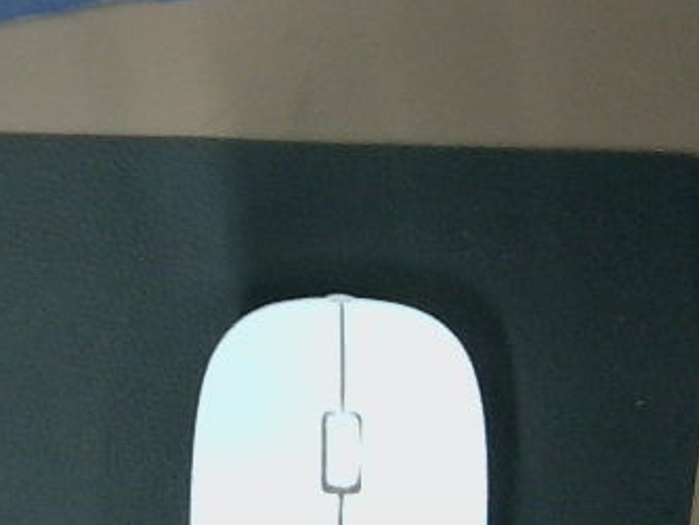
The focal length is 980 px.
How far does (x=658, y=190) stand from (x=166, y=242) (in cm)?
10.0

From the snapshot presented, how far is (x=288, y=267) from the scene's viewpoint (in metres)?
0.200

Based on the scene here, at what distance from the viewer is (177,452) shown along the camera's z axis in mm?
206

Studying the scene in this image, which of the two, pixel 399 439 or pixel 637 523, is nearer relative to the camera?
pixel 399 439

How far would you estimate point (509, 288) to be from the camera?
0.205 metres

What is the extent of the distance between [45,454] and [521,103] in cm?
12.3

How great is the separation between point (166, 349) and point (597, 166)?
95 mm

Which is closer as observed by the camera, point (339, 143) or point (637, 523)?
point (339, 143)

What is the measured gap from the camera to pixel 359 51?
0.634 ft

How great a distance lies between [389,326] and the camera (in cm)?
19.4

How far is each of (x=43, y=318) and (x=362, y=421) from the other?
69 millimetres

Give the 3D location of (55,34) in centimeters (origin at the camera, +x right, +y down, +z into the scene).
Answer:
(-5.8, -4.5, 18.7)

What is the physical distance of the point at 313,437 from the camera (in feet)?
0.630

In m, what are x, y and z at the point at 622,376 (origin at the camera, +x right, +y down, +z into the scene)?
(0.057, 0.024, 0.211)

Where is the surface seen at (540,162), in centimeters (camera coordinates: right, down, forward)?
(3.8, -2.0, 20.1)

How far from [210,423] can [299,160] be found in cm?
5.5

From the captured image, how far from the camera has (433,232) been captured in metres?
0.202

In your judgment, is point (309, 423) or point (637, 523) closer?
point (309, 423)

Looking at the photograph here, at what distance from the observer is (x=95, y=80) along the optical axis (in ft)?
0.622

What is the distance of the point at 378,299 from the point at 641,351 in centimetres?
5.6

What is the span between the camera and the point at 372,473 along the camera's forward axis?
0.194 meters
